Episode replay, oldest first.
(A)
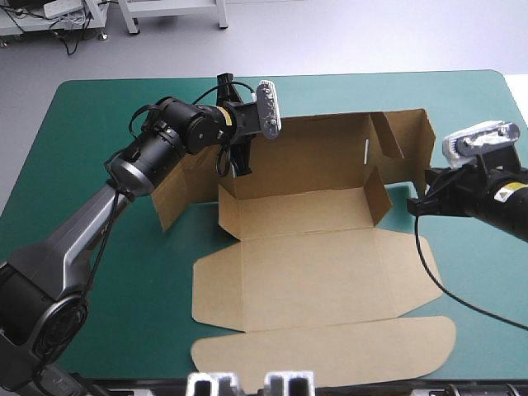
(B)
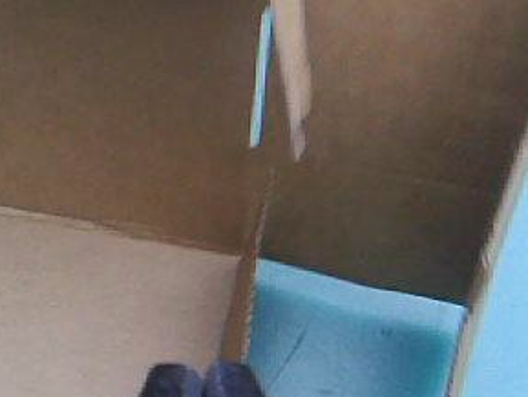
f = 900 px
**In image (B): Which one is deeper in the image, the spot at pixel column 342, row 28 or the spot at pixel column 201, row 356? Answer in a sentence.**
Between the spot at pixel column 201, row 356 and the spot at pixel column 342, row 28, the one lying at greater depth is the spot at pixel column 201, row 356.

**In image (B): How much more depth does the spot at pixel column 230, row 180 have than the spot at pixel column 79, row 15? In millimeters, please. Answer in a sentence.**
The spot at pixel column 230, row 180 is more remote from the camera than the spot at pixel column 79, row 15 by 58 millimetres.

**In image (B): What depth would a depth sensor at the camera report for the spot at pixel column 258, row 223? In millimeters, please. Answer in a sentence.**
The spot at pixel column 258, row 223 is at a depth of 383 millimetres.

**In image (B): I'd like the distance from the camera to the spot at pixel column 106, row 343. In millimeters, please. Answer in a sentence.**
From the lens, the spot at pixel column 106, row 343 is about 394 millimetres away.

